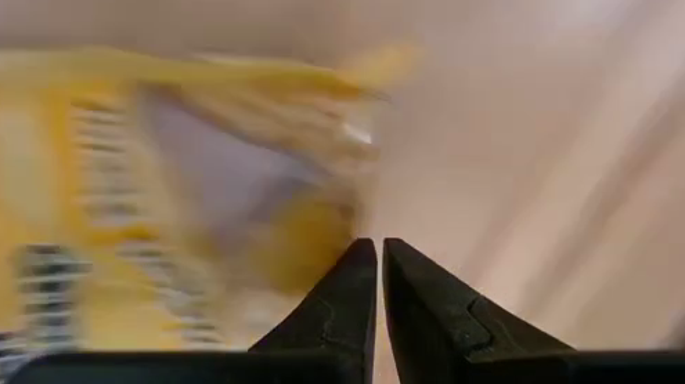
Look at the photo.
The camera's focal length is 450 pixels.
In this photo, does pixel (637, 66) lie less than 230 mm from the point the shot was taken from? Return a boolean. True
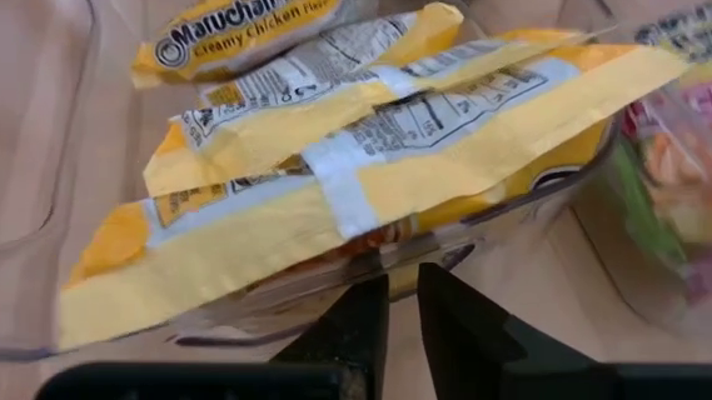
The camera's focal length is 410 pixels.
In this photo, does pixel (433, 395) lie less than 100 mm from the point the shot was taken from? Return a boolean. False
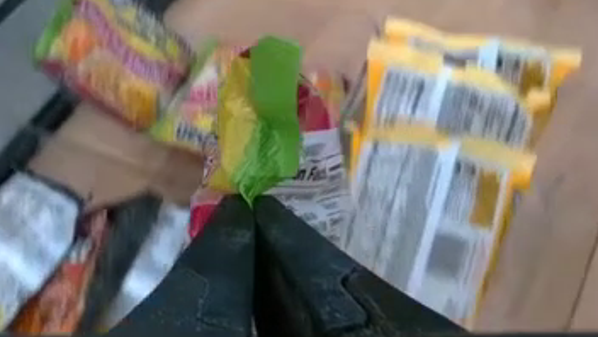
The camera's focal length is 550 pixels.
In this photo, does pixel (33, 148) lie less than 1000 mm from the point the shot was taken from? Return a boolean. True
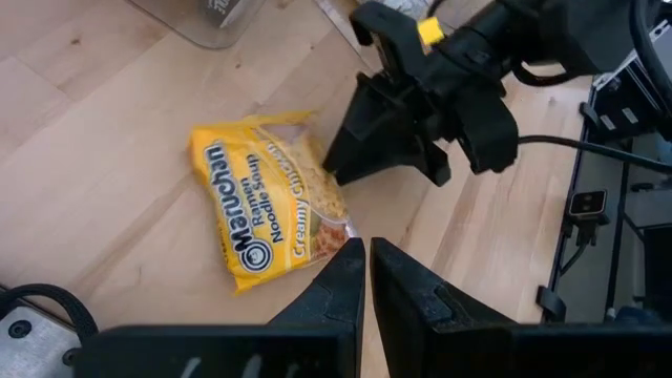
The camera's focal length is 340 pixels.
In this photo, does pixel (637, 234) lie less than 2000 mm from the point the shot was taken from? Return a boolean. False
